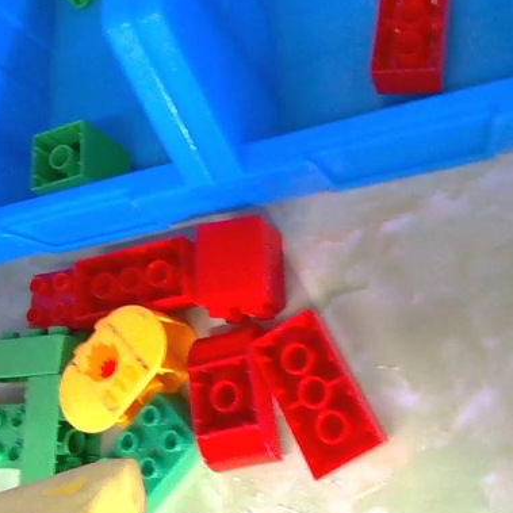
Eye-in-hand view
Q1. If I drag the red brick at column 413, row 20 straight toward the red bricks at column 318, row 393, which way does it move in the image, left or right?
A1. left

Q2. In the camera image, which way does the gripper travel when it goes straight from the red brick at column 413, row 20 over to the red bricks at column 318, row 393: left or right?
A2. left

